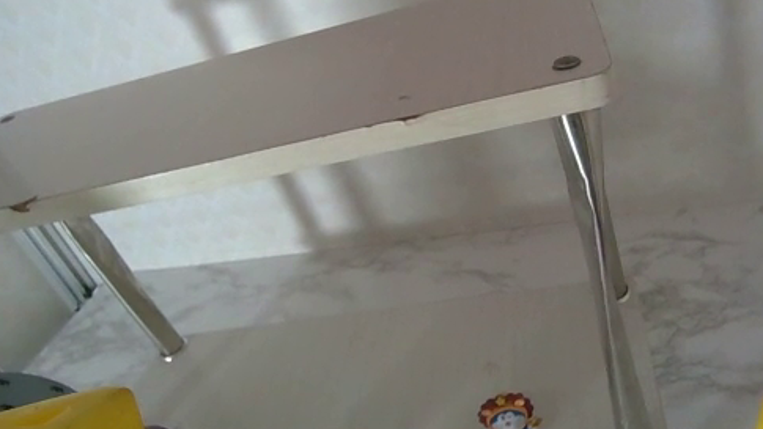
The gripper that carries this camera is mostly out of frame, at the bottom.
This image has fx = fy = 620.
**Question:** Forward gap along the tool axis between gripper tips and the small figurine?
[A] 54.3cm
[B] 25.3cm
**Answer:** [B]

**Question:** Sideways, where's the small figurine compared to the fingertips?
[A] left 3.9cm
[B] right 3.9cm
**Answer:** [B]

